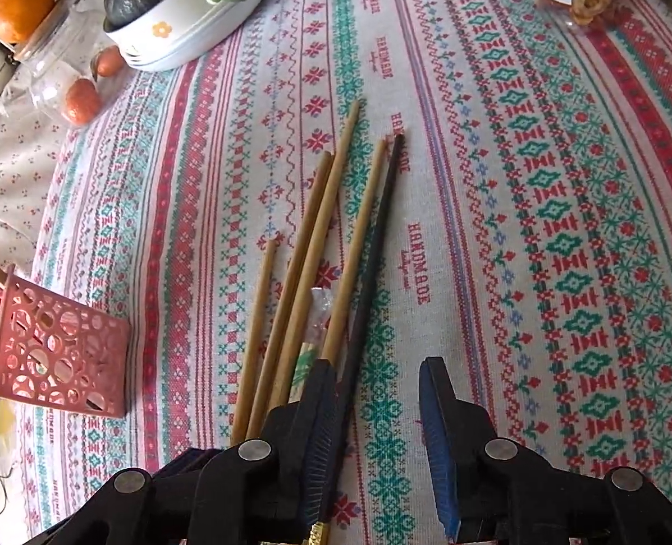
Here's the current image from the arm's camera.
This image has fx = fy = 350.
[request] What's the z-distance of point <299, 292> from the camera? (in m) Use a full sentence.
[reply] From the viewpoint of this photo, point <299, 292> is 0.208 metres away.
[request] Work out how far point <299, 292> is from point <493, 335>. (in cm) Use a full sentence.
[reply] The segment joining point <299, 292> and point <493, 335> has a length of 9.6 centimetres.
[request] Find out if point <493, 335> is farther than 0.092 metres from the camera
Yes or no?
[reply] Yes.
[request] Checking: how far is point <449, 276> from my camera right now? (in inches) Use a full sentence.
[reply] The estimated depth of point <449, 276> from the camera is 7.2 inches.
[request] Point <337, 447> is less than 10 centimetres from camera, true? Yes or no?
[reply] No.
